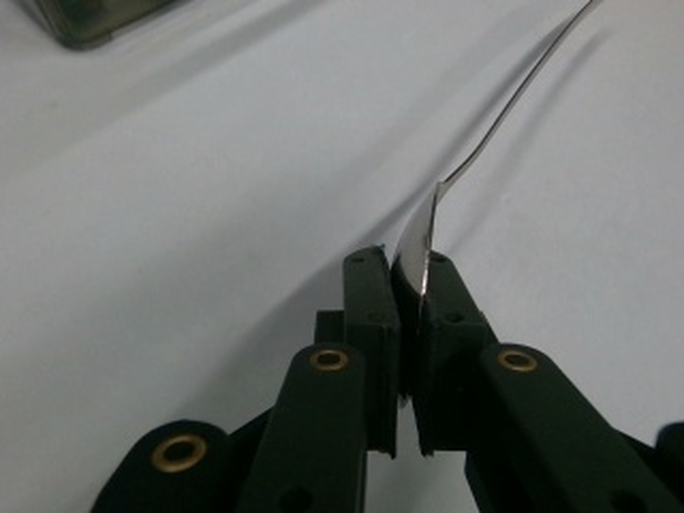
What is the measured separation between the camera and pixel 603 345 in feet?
0.40

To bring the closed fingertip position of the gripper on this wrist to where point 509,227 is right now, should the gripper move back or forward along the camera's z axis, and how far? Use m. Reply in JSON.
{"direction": "forward", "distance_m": 0.024}

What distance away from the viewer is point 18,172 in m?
0.13

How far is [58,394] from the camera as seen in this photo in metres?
0.11

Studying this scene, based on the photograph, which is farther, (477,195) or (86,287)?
(477,195)

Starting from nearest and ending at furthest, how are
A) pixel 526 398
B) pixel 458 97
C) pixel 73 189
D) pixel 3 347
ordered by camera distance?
pixel 526 398 < pixel 3 347 < pixel 73 189 < pixel 458 97

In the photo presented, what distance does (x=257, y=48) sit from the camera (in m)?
0.16

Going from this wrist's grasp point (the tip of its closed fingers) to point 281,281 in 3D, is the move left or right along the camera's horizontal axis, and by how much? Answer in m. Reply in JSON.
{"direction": "left", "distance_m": 0.029}

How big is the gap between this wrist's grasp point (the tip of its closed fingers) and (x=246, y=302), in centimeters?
3.9

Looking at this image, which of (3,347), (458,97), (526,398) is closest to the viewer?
(526,398)

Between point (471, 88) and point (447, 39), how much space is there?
0.03m

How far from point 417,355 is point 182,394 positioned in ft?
0.20

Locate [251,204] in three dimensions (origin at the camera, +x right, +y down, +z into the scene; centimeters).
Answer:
(-2.6, -1.5, 13.3)

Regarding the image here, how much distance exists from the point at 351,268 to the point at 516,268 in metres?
0.06

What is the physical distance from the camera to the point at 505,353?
0.07m

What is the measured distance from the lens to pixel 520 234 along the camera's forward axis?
0.14 meters

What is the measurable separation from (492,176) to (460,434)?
9.1 centimetres

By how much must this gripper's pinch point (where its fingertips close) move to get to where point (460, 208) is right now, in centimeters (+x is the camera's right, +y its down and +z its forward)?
(2.3, -2.1, 2.6)

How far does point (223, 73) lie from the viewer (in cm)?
15.5

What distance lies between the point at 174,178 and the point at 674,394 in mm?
148

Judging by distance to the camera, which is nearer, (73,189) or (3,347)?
(3,347)

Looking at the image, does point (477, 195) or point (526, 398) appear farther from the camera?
point (477, 195)

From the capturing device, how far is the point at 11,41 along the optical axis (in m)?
0.15

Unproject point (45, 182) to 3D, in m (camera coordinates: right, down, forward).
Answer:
(-0.084, -0.021, 0.131)

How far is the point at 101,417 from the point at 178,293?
1.30 inches

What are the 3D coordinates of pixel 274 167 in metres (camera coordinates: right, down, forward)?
(-0.020, -0.027, 0.140)

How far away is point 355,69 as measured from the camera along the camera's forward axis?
16.0cm
